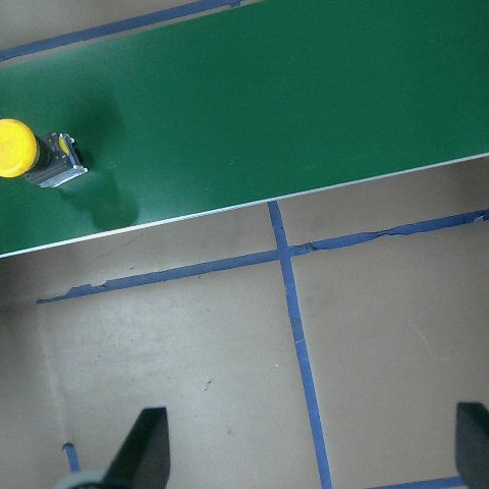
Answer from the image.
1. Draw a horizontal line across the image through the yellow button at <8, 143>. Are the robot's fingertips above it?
No.
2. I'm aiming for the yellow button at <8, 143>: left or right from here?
Left, that's it.
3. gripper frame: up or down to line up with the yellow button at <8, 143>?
You'd move up.
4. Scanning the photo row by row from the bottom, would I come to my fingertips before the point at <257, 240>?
Yes.
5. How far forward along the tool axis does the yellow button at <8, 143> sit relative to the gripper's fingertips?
I'd say 0.166 m.
